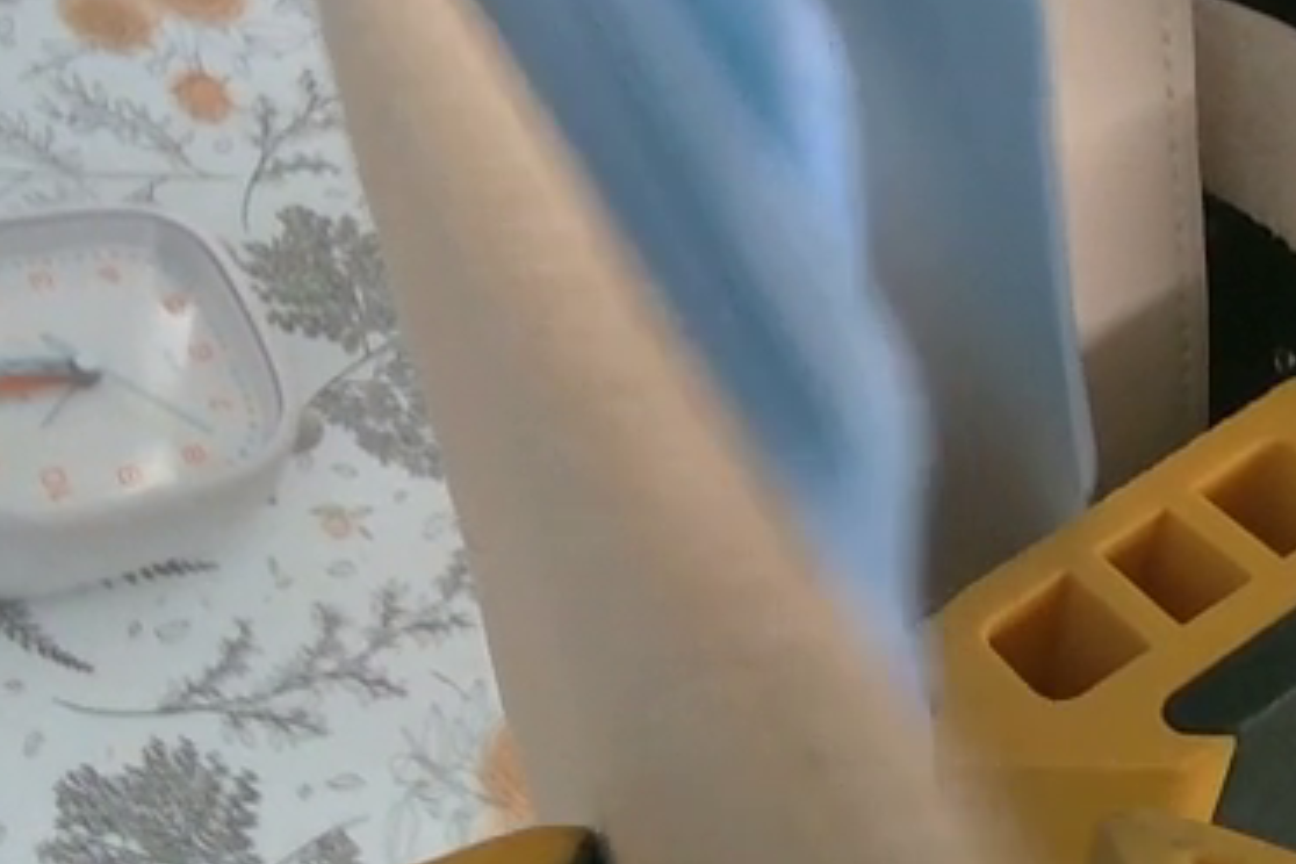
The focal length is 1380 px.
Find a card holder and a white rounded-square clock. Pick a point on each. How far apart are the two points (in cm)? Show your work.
Card holder: at (520, 308), depth ≈ 7.2 cm
White rounded-square clock: at (71, 430), depth ≈ 32.8 cm
Offset across the image ≈ 16.5 cm
Depth offset = 32.8 − 7.2 = 25.6 cm
Distance = √(offset across the image² + depth offset²) = √(16.5² + 25.6²) = 30.5 cm
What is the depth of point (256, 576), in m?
0.37
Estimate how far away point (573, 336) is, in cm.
7.1
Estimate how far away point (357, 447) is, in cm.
41.9
